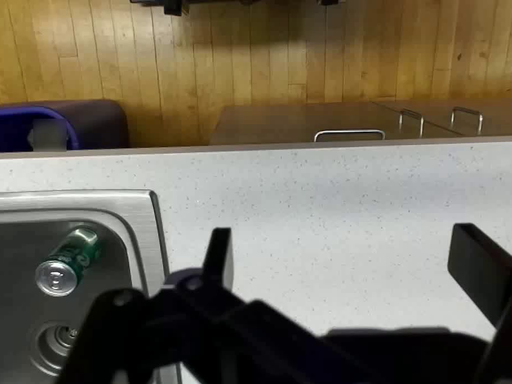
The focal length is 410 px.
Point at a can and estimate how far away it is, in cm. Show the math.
Location: (75, 254)
Opposite edges: (43, 291), (96, 233)
Span in pixels = √((96 - 43)² + (291 - 233)²) = 79 px
True span ≈ 10.7 cm
Distance = focal length × true span / span in pixels = 410 × 10.7 / 79 = 55.5 cm
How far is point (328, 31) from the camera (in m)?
1.26
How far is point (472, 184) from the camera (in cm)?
50.9
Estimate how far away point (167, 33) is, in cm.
126.8
